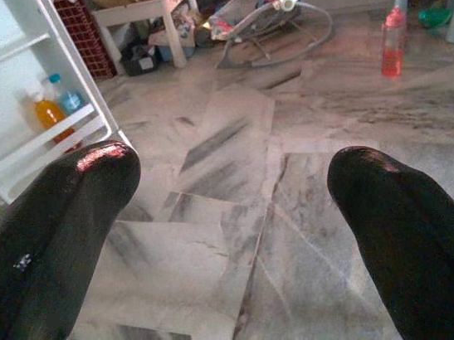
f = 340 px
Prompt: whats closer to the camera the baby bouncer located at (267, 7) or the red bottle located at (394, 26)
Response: red bottle

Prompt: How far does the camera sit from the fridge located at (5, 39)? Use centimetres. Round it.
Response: 85

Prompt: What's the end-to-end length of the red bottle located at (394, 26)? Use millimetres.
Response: 280

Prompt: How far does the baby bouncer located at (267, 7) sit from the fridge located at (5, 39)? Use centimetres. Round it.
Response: 116

